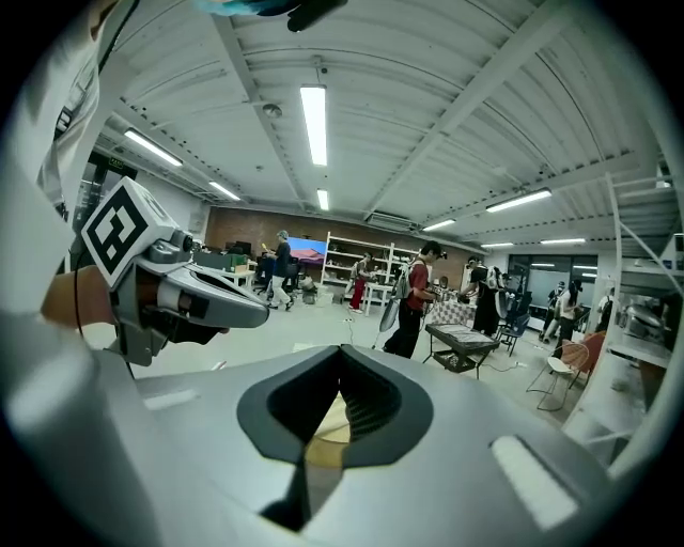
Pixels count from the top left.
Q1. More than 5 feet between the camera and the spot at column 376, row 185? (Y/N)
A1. Y.

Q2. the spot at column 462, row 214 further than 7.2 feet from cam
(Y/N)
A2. Y.

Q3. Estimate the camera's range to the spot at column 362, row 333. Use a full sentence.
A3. From the viewpoint of this photo, the spot at column 362, row 333 is 9.0 feet away.

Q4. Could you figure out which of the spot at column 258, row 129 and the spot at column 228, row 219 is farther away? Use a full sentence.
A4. Between the spot at column 258, row 129 and the spot at column 228, row 219, the one lying at greater depth is the spot at column 228, row 219.

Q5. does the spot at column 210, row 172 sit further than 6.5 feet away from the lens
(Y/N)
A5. Y.

